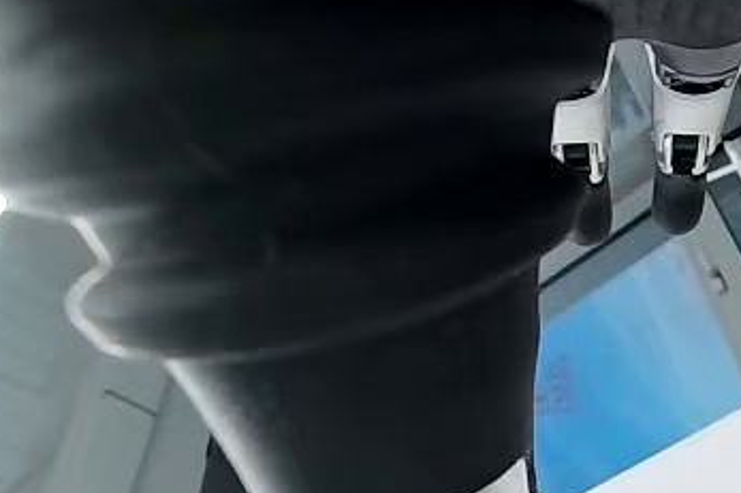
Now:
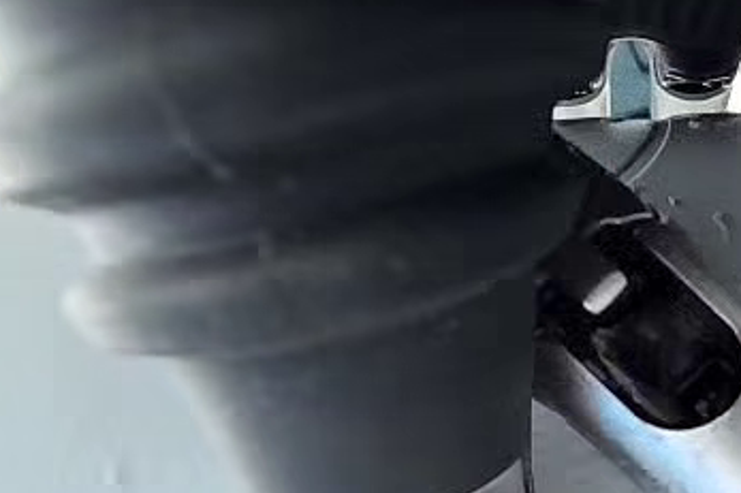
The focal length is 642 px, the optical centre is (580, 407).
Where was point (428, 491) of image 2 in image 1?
on the gripper
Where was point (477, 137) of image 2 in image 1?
on the gripper
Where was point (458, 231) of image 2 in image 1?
on the gripper
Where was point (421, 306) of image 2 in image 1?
on the gripper
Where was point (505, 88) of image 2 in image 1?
on the gripper
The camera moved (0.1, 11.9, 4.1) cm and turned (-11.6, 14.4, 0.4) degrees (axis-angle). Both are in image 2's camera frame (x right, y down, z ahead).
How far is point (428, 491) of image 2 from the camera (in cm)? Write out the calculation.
In image 1: it moves with the camera, so can't triangulate
Depth by eye ≈ 6.8 cm
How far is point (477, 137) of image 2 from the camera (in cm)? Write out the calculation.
In image 1: it moves with the camera, so can't triangulate
Depth by eye ≈ 5.3 cm
